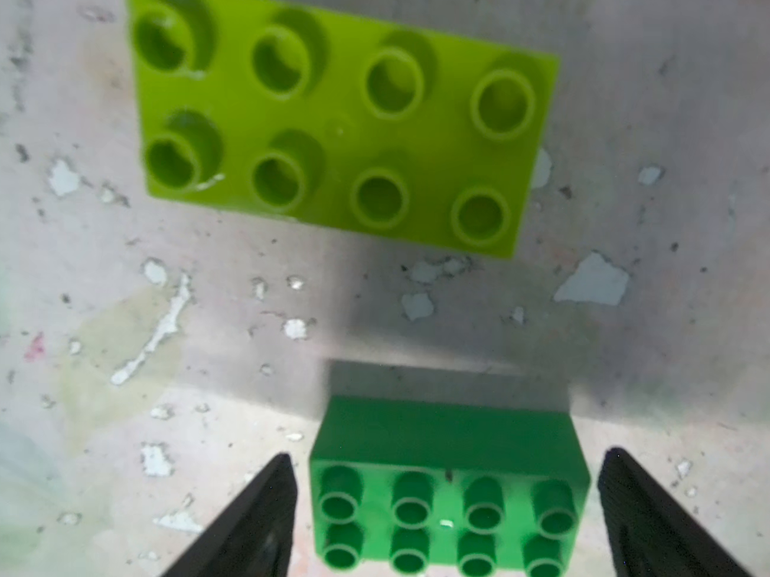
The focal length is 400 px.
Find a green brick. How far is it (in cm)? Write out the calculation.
Pixel: (315, 115)
Opposite edges: (135, 82), (533, 160)
Size in pixels = √((533 - 135)² + (160 - 82)²) = 406 px
Real size ≈ 6.3 cm
Depth = focal length · real size / size in pixels = 400 · 6.3 / 406 = 6.2 cm
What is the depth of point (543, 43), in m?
0.077
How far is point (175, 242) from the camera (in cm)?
9.3
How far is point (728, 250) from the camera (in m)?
0.090
